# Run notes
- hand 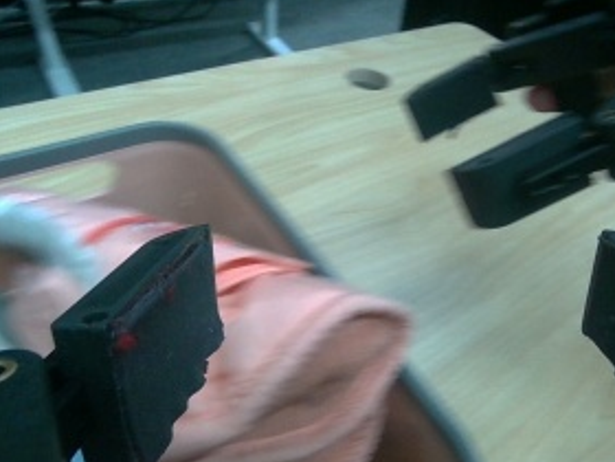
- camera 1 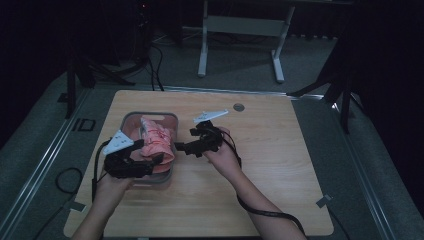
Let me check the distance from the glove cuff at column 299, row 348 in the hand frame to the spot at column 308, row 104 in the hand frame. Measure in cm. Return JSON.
{"value_cm": 37}

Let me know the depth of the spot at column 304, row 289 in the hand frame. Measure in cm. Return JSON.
{"value_cm": 17}

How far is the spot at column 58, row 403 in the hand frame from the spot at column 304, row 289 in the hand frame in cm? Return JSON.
{"value_cm": 11}

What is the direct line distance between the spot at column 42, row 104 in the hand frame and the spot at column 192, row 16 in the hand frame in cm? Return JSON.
{"value_cm": 180}

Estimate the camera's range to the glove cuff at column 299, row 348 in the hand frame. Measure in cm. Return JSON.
{"value_cm": 15}

